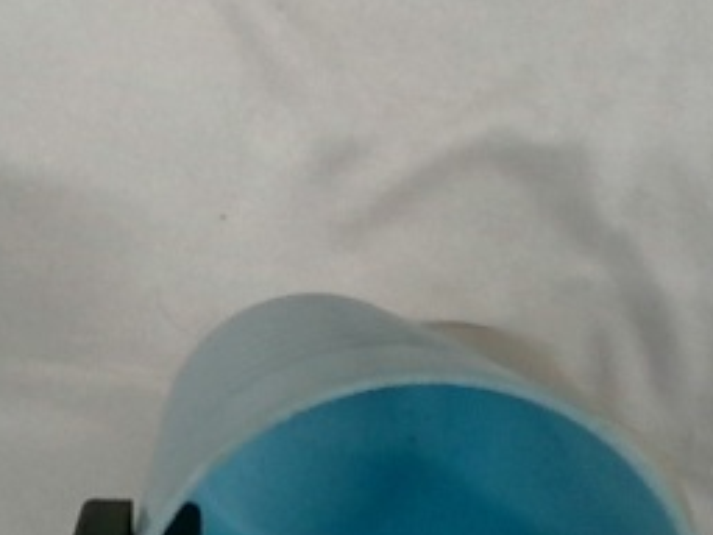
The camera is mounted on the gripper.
The distance between the lens and the spot at [661, 413] is 0.40 metres.
For the spot at [291, 408] versus the spot at [597, 332], the deeper object is the spot at [597, 332].
The spot at [40, 307] appears at a camera distance of 0.36 metres.
The spot at [388, 263] has a depth from the camera of 0.37 metres.
Between the spot at [199, 296] and the spot at [572, 502], the one that lies farther from the camera is the spot at [199, 296].
